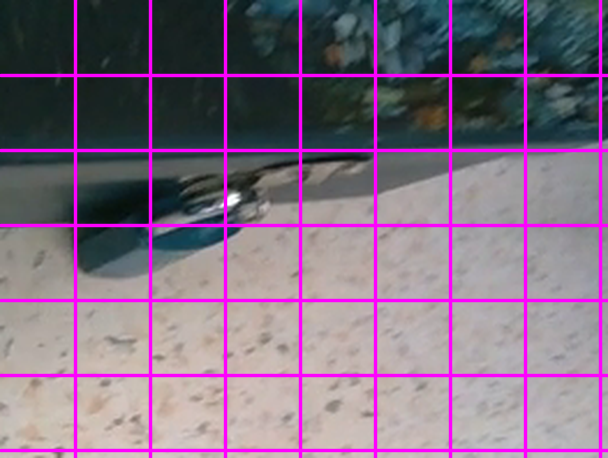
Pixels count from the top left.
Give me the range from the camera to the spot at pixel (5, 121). 0.107 meters
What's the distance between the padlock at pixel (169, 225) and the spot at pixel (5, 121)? 0.064 meters
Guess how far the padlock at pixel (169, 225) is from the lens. 0.170 meters
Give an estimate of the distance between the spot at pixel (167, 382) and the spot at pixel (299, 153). 0.081 meters
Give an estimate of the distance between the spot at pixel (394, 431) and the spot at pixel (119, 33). 0.149 meters
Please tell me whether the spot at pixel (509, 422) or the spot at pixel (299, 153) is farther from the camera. the spot at pixel (509, 422)
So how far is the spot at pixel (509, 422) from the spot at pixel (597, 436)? 0.047 meters
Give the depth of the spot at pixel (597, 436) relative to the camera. 0.293 meters
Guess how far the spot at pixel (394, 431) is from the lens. 0.236 meters
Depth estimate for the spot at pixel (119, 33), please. 0.118 meters
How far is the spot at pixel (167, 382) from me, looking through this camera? 0.197 meters
